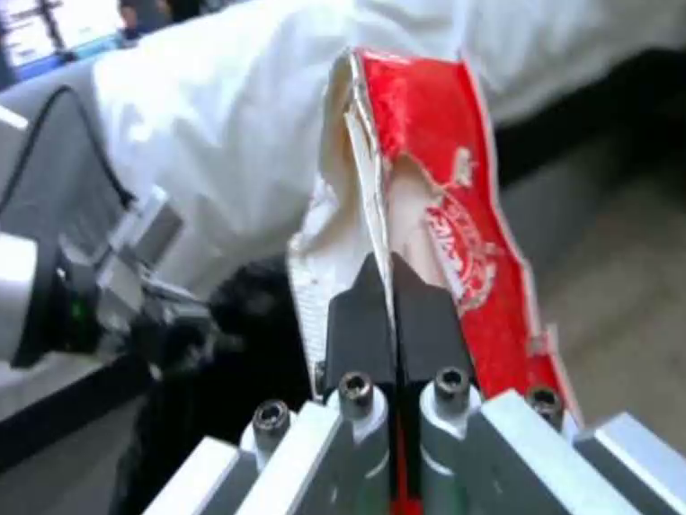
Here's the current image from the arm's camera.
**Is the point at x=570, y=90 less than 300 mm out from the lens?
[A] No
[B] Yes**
[A] No

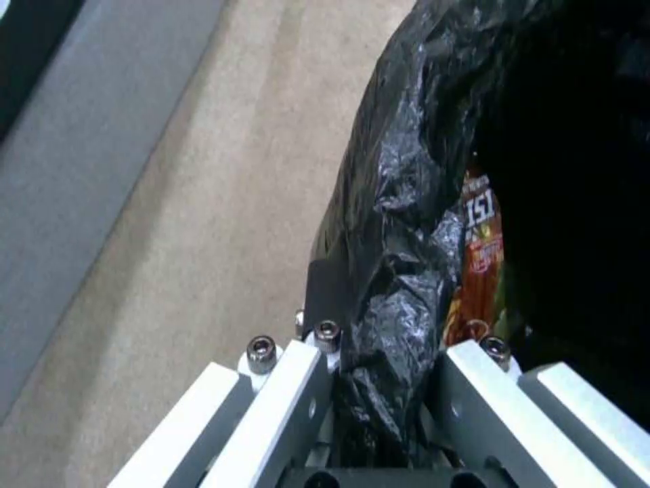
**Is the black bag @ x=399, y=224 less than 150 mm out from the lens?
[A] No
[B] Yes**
[B] Yes

